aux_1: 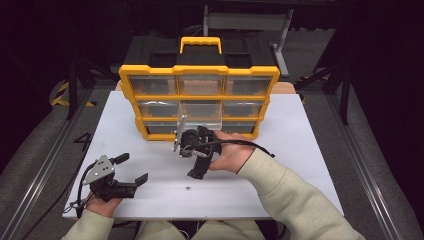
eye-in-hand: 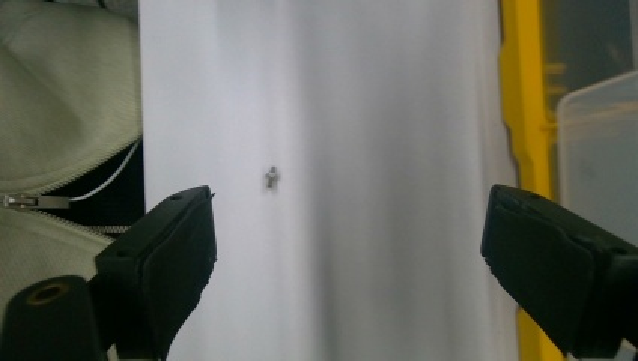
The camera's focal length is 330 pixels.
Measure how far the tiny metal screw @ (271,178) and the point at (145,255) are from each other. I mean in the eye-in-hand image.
~15.9 centimetres

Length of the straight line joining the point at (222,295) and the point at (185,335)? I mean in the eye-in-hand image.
~3.6 centimetres

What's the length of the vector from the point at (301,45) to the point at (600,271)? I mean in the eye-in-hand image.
~20.8 centimetres

